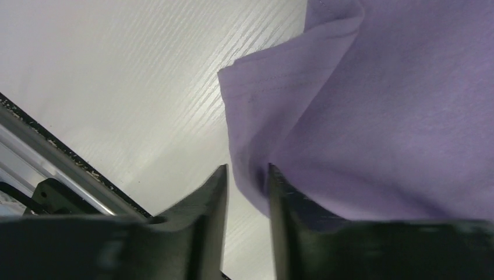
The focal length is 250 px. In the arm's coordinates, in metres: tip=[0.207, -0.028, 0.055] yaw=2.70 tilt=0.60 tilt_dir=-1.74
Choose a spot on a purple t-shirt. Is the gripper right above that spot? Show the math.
Purple t-shirt: at (359, 103)
Going straight down, the gripper lands at: (258, 149)
Gap right in the image ≈ 0.068 m
Gap up in the image ≈ 0.037 m
Image right, in the arm's axes = (cos(yaw), sin(yaw)) = (cos(2.70), sin(2.70)) = (-0.904, 0.427)
Image up, in the arm's axes = (-sin(yaw), cos(yaw)) = (-0.427, -0.904)
Move = gap right × image right + gap up × image up = 0.068 × (-0.904, 0.427) + 0.037 × (-0.427, -0.904) = (-0.077, -0.004) m
New position = tip + move = (0.207, -0.028) + (-0.077, -0.004) = (0.130, -0.032) m
Distance to move = √((-0.077)² + (-0.004)²) = 0.077 m
Lined up (within 0.02 m)? 0.077 ≥ 0.02, so no
